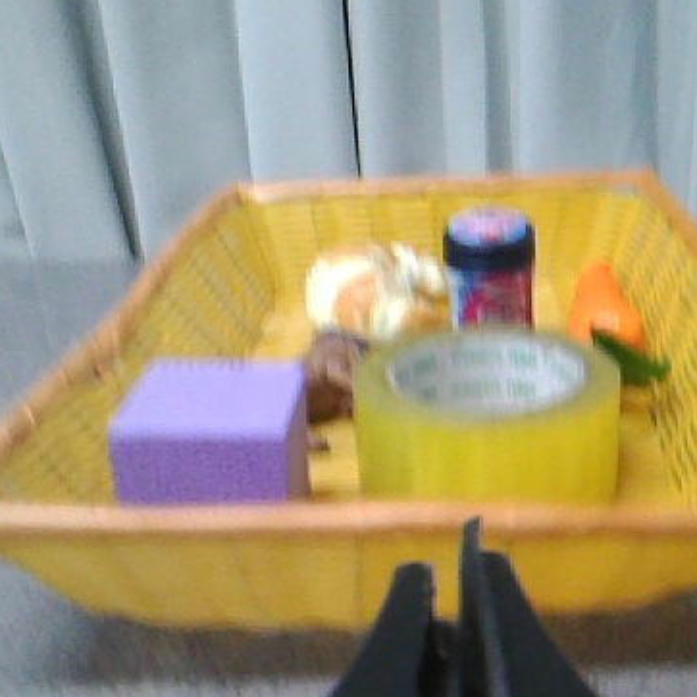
Which way, right or left, should the view swing so the shot moves off the tape roll and onto the purple sponge block at pixel (x=208, y=432)?
A: left
B: right
A
Panning a tight window horizontally from the purple sponge block at pixel (x=208, y=432) toward the tape roll: is that a pan to the right or left?
A: right
B: left
A
